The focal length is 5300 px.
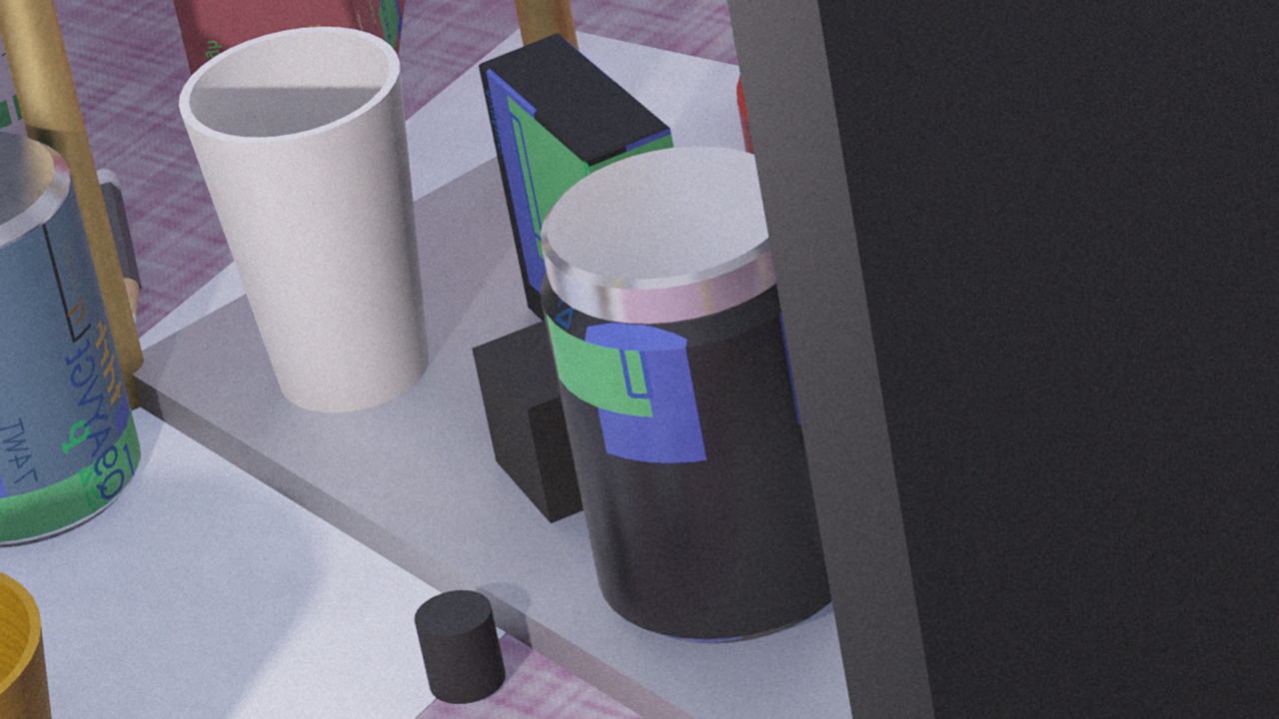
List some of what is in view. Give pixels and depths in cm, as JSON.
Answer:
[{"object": "jar", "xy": [682, 397], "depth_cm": 145.0}, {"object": "cup", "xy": [317, 208], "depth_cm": 158.9}]

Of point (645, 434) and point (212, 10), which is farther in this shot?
point (212, 10)

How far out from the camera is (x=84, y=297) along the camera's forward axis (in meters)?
1.603

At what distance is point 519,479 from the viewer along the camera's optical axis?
5.192 feet

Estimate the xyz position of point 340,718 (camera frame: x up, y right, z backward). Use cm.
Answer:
(-10.3, -8.6, -152.4)

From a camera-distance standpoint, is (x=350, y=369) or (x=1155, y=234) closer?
(x=1155, y=234)

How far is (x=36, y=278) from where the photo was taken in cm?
158.1

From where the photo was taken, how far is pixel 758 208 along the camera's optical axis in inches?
57.40

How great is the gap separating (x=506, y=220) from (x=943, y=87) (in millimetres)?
798

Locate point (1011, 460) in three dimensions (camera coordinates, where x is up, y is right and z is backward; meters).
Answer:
(-0.019, 0.068, -0.972)

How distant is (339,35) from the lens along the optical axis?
5.325ft

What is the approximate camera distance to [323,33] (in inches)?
63.98

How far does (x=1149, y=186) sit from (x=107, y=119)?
2.964 ft

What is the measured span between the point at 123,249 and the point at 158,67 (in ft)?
0.460

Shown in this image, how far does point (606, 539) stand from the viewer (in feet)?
4.911

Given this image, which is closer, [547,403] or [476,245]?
[547,403]

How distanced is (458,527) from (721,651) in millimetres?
112

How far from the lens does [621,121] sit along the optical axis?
5.175ft
